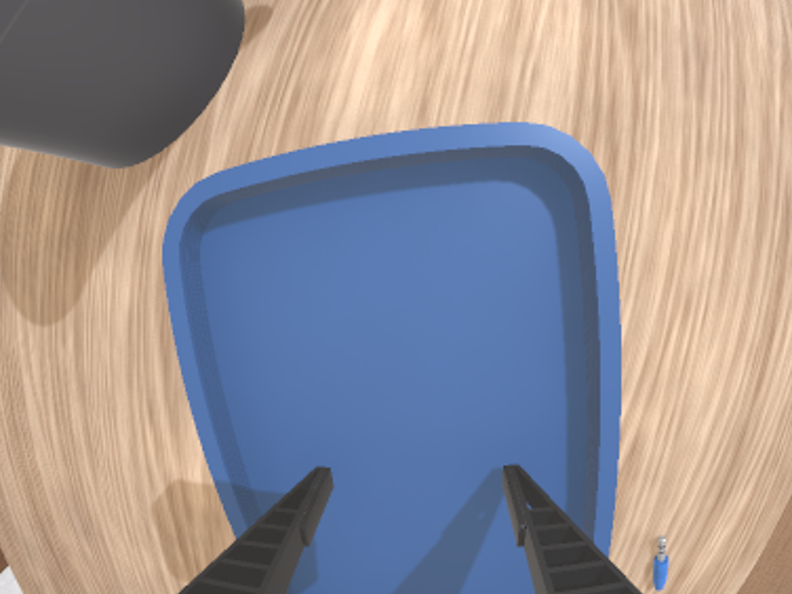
Based on the wrist camera, what up or down move of the end effector aligns it with the plug in mm?
Go 55 millimeters down.
How far to the side of the end effector does the plug lie in mm?
That's 103 millimeters to the right.
tcp to the tray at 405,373 along the approach axis, how far
Use mm.
Estimated 6 millimeters.
How far does the TCP still need to travel forward to reach the level of the surface at 100,190 in mm?
11 millimeters forward.
Looking at the image, is the surface at 719,215 situated on the gripper's left or right?
Easy: right.
Is the surface at 100,190 left or right of the gripper, and by how much in mm?
Looks like 127 millimeters to the left.
the 3d offset from hand to the surface at 449,26 in hand frame
Use mm.
About 11 millimeters to the right, 149 millimeters up and 16 millimeters forward.
